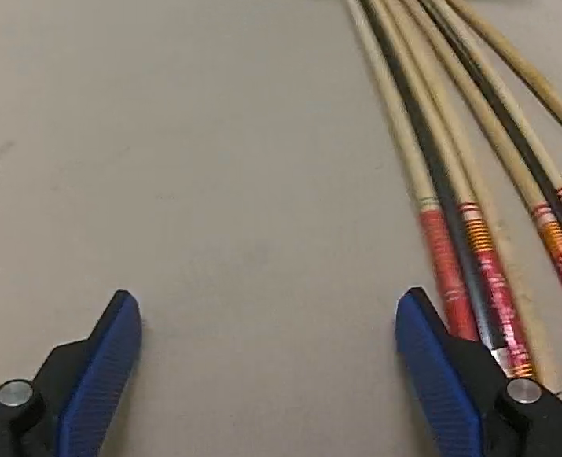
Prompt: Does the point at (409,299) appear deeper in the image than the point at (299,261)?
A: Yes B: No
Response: B: No

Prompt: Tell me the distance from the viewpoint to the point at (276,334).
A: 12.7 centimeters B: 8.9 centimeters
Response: A: 12.7 centimeters

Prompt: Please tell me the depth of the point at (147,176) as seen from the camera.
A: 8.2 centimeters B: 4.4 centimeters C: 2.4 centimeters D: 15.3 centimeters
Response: D: 15.3 centimeters

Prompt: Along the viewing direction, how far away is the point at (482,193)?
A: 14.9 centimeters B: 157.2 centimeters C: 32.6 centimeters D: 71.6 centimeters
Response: A: 14.9 centimeters

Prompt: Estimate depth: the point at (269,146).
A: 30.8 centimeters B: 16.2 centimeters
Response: B: 16.2 centimeters

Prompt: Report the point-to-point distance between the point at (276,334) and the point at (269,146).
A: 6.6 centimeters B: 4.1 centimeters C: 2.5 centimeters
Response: A: 6.6 centimeters

